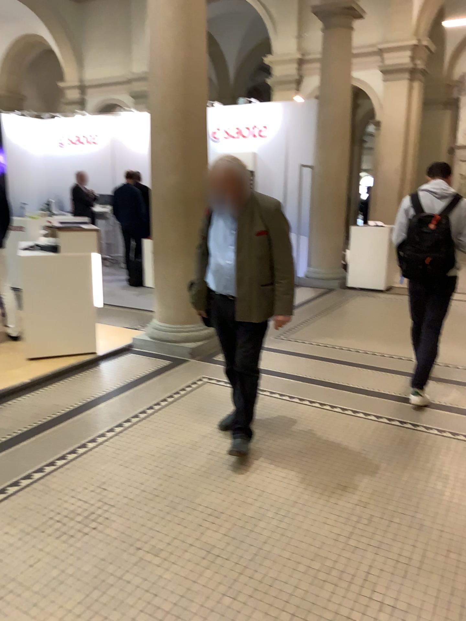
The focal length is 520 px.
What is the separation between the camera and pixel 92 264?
458 cm

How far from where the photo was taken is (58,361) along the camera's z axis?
4480 millimetres

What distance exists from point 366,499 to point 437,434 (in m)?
0.97

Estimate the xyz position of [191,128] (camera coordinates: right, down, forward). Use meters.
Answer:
(-0.37, -1.60, 4.58)

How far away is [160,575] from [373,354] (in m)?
3.24

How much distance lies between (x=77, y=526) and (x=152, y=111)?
3.46 m

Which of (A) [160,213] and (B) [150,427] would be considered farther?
(A) [160,213]

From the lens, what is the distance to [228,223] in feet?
9.51

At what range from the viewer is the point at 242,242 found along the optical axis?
9.36ft

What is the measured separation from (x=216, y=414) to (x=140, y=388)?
29.9 inches

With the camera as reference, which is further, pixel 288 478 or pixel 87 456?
pixel 87 456

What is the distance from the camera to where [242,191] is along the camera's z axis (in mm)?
2832

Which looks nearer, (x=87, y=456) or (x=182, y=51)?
(x=87, y=456)

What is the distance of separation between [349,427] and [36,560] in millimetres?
2041

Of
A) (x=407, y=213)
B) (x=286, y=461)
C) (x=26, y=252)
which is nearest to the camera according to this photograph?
(x=286, y=461)

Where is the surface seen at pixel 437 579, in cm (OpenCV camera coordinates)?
(81, 108, 206)

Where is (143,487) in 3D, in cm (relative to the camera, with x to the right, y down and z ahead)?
(-47, 92, 266)

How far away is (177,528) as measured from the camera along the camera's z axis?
2340 mm

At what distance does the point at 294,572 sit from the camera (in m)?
2.08

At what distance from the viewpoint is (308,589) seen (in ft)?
6.56

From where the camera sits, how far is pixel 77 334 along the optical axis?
4.67 metres

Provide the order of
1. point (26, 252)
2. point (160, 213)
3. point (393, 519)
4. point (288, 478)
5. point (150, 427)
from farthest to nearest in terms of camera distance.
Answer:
point (160, 213)
point (26, 252)
point (150, 427)
point (288, 478)
point (393, 519)

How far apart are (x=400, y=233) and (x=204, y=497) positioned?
2385 millimetres
